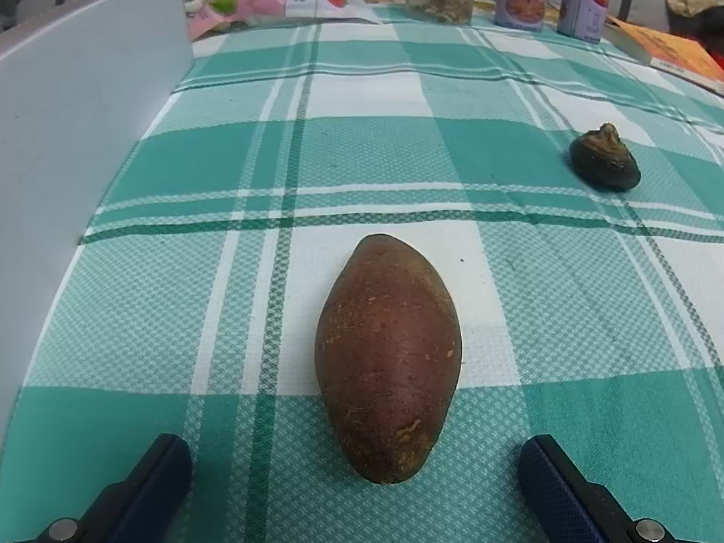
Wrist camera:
Operator: Should the camera swing right or left to carry the green-and-white checked cloth at <528, 89> away from the centre of the view?
Options: right | left
Robot: left
Operator: After a pan to centre the green-and-white checked cloth at <528, 89> that goes twice as far as needed, on which side of centre does the green-and-white checked cloth at <528, 89> end up, left or right?
Options: left | right
Robot: left
